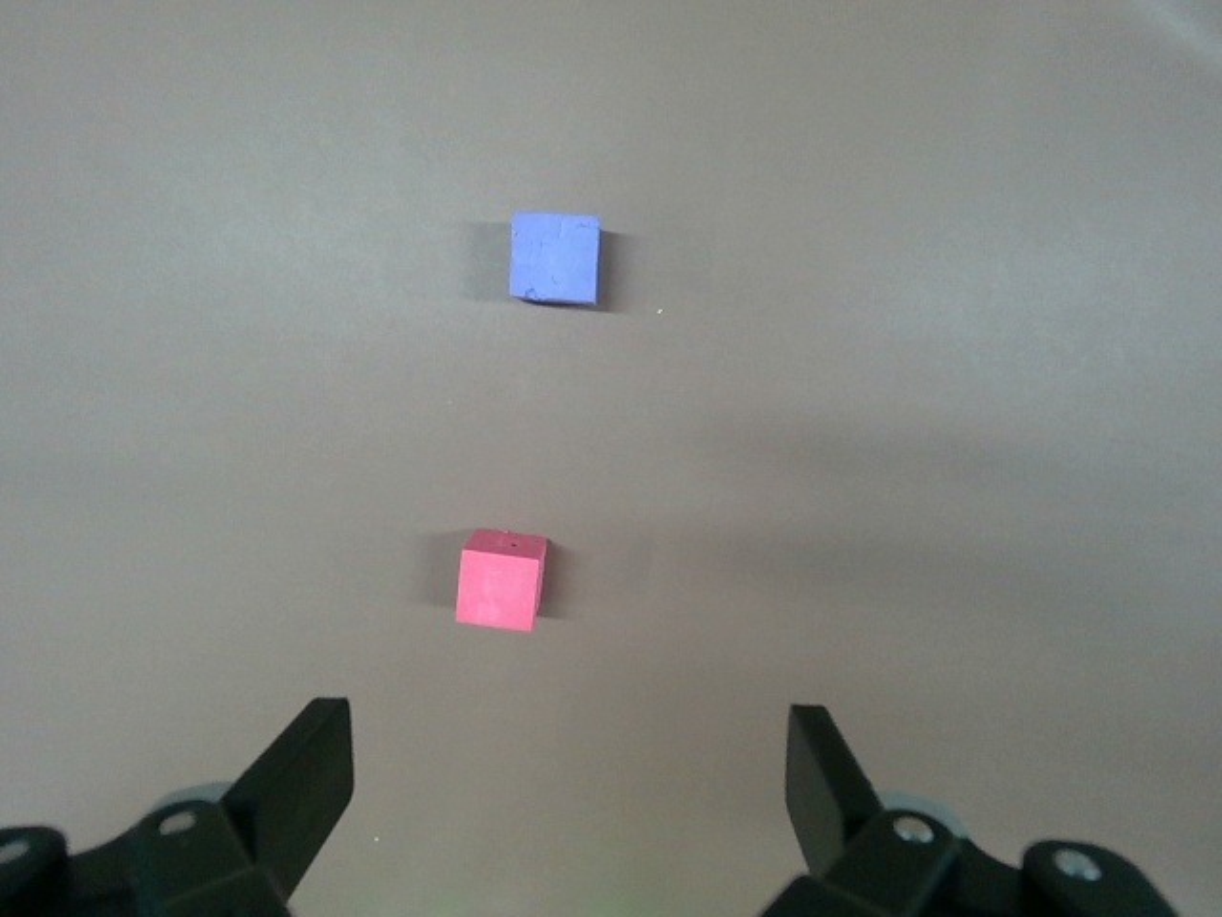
Edge to edge, the small matte red-pink foam cube @ 503,562 spans 6.3 cm.
The width across the small matte purple-blue foam cube @ 554,247 works out to 5.9 cm.
The straight-line distance between the small matte purple-blue foam cube @ 554,247 and the small matte red-pink foam cube @ 503,562 is 23.5 cm.
Measured from the camera, the small matte purple-blue foam cube @ 554,247 is 51.8 cm away.
